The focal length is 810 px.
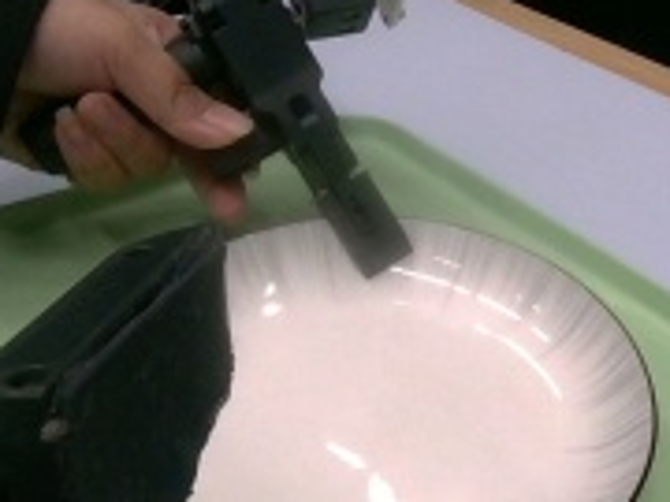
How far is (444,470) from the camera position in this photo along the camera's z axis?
266 millimetres

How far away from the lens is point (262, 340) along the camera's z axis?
12.51 inches

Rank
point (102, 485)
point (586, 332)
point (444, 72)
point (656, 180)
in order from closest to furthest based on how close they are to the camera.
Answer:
1. point (102, 485)
2. point (586, 332)
3. point (656, 180)
4. point (444, 72)

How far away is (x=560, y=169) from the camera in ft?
1.472

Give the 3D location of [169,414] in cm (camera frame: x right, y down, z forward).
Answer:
(-1.6, 1.6, 8.5)

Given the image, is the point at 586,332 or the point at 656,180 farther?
the point at 656,180

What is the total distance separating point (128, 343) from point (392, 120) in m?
0.431

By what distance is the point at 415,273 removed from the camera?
0.336 m

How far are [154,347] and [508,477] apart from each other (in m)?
0.204

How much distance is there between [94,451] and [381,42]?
56.0 cm

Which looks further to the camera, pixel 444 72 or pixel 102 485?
pixel 444 72

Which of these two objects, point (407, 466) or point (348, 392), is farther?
point (348, 392)

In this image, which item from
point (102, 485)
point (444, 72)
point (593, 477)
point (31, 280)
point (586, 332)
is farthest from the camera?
point (444, 72)

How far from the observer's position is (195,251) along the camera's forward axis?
9.1 cm

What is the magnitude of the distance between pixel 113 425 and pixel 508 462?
21.3cm

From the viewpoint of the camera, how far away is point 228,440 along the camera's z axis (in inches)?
11.06

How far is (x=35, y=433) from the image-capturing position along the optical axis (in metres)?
0.067

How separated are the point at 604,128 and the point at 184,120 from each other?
293 mm

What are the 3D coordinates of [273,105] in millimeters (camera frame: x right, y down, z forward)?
(-21, -53, 301)

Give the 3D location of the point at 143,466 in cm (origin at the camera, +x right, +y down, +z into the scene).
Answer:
(-1.8, 2.0, 8.0)

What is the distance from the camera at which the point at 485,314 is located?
322mm

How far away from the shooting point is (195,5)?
30.1 cm

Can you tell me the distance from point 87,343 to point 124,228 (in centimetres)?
32.8
